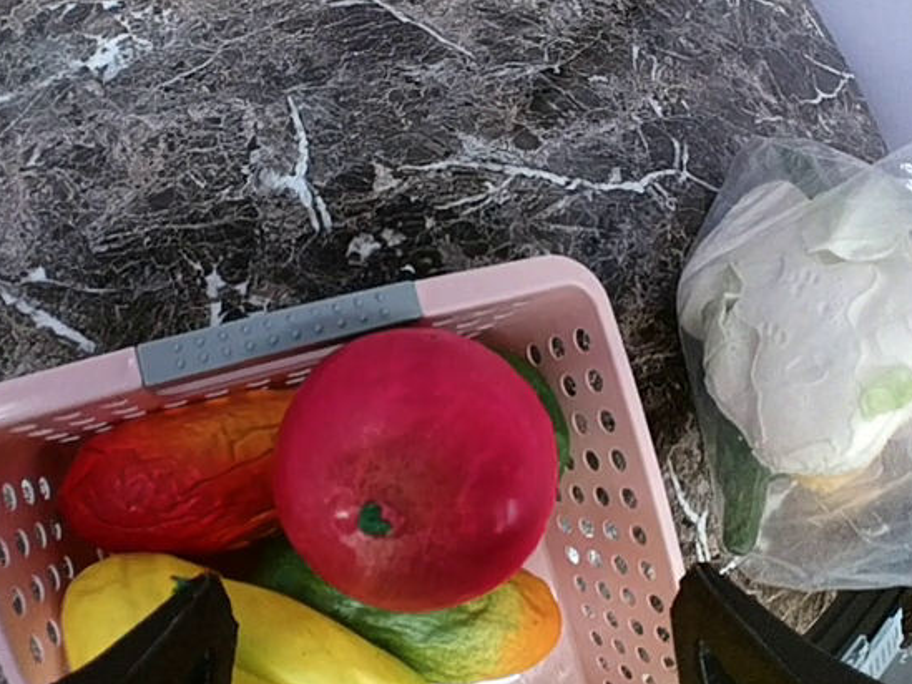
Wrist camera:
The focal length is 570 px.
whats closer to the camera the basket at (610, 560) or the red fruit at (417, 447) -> the red fruit
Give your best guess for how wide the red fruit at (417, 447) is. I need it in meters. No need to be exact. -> 0.07 m
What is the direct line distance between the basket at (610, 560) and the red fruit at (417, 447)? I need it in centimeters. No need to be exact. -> 13 cm
